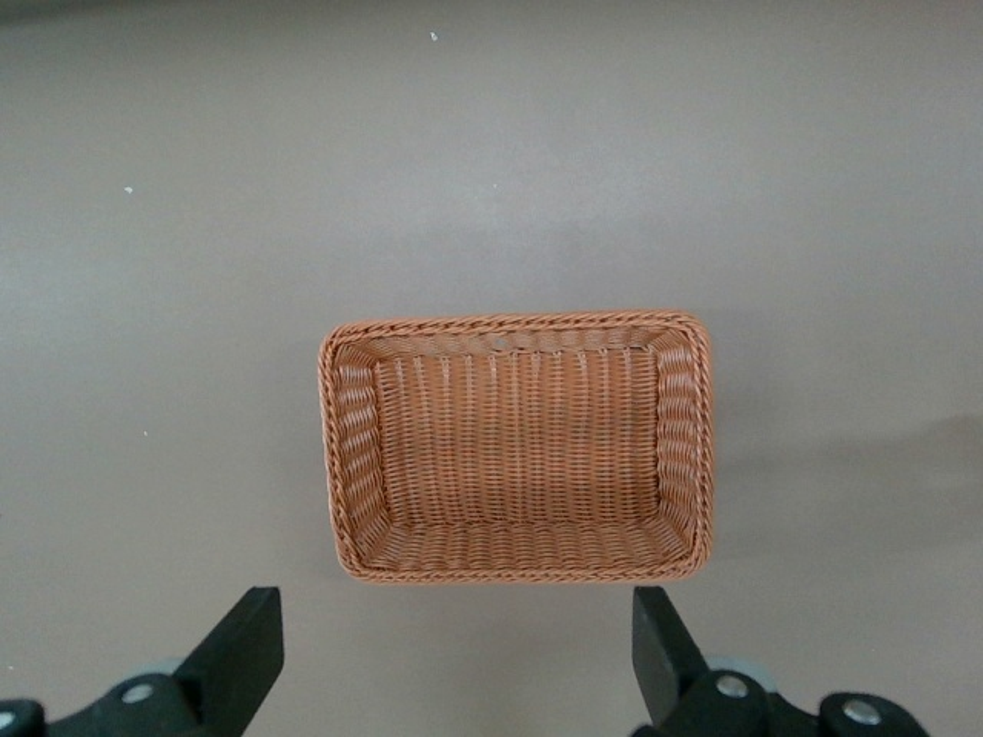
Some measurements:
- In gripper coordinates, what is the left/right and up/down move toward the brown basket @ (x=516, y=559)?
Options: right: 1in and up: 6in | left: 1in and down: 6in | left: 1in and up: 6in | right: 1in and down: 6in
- right: 1in and down: 6in
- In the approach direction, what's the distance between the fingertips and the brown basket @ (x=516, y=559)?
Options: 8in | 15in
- 15in
